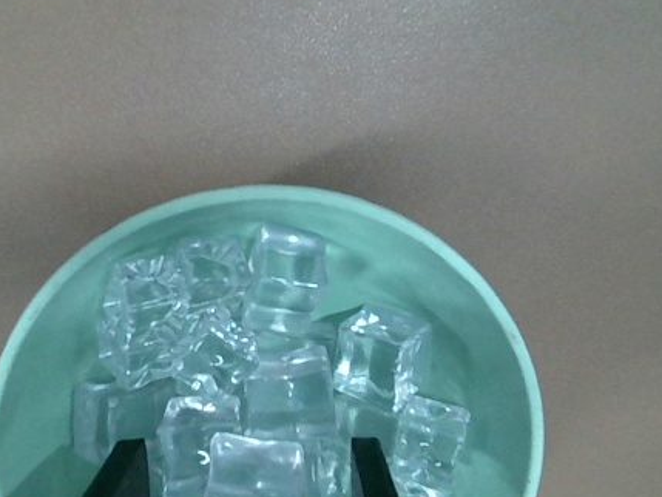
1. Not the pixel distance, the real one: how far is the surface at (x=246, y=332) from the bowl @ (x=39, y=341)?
5.8 cm.
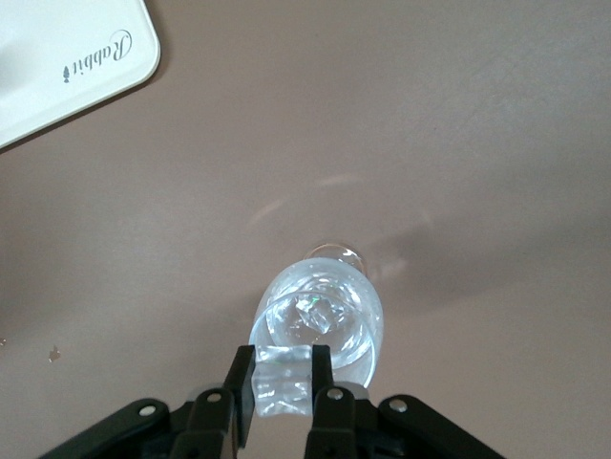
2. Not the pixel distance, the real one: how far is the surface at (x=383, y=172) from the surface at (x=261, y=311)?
21.9 cm.
